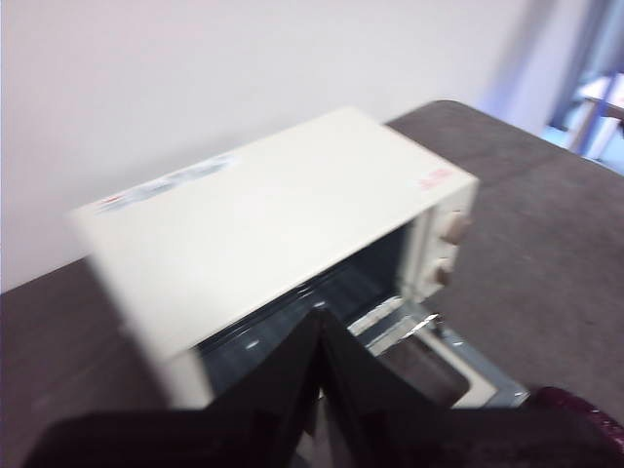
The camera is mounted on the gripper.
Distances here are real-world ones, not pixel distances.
point (116, 116) ↔ point (516, 64) distance: 1.074 m.
point (516, 64) depth value: 1.222 m.
estimated depth of point (271, 226): 0.409 m.
point (116, 116) z-depth: 0.588 m.
closer to viewer point (508, 144) vs point (160, 184): Point (160, 184).
point (271, 226) distance from point (160, 184): 0.132 m.
more remote of point (155, 376) and point (10, 302): Point (10, 302).
